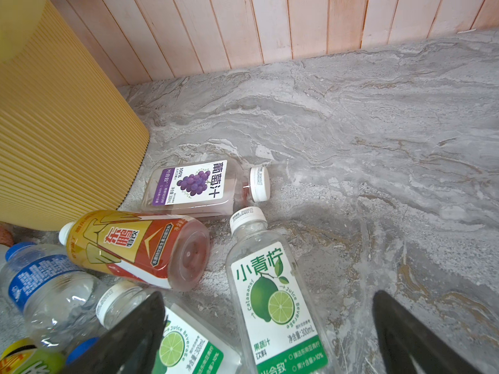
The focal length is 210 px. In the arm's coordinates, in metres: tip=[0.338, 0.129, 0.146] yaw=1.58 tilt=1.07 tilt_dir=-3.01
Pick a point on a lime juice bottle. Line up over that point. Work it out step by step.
Lime juice bottle: at (285, 342)
Spot straight below the gripper: (290, 315)
Offset right in the image ≈ -0.005 m
Offset up in the image ≈ -0.017 m
Image right, in the arm's axes = (cos(yaw), sin(yaw)) = (cos(1.58), sin(1.58)) = (-0.009, 1.000)
Image up, in the arm's axes = (-sin(yaw), cos(yaw)) = (-1.000, -0.009)
Move = offset right · image right + offset up · image up = -0.005 · (-0.009, 1.000) + (-0.017) · (-1.000, -0.009) = (0.017, -0.005) m
Target = tip + move = (0.338, 0.129) + (0.017, -0.005) = (0.355, 0.124) m
Distance to move = √(0.017² + (-0.005)²) = 0.018 m
Lined up before moving (within 0.02 m)? 0.018 < 0.02, so yes
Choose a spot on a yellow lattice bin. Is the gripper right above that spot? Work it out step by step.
Yellow lattice bin: at (67, 136)
Spot straight below the gripper: (290, 315)
Offset right in the image ≈ -0.241 m
Offset up in the image ≈ 0.170 m
Image right, in the arm's axes = (cos(yaw), sin(yaw)) = (cos(1.58), sin(1.58)) = (-0.009, 1.000)
Image up, in the arm's axes = (-sin(yaw), cos(yaw)) = (-1.000, -0.009)
Move = offset right · image right + offset up · image up = -0.241 · (-0.009, 1.000) + 0.170 · (-1.000, -0.009) = (-0.168, -0.243) m
Target = tip + move = (0.338, 0.129) + (-0.168, -0.243) = (0.170, -0.114) m
Distance to move = √((-0.168)² + (-0.243)²) = 0.295 m
Lined up (within 0.02 m)? 0.295 ≥ 0.02, so no
